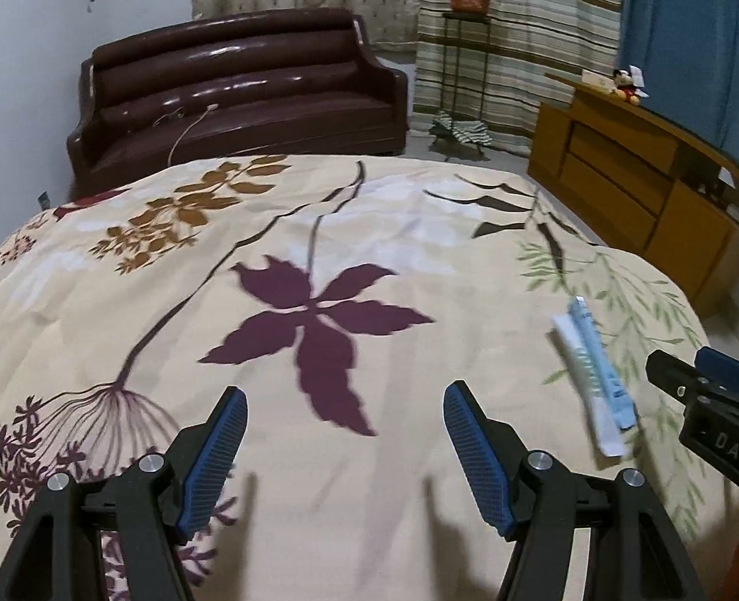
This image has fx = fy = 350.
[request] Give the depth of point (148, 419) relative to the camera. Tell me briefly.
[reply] I'd say 14.2 centimeters.
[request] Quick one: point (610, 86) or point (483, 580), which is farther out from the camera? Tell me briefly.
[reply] Probably point (610, 86).
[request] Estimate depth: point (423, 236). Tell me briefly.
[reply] Estimated at 26.6 centimeters.
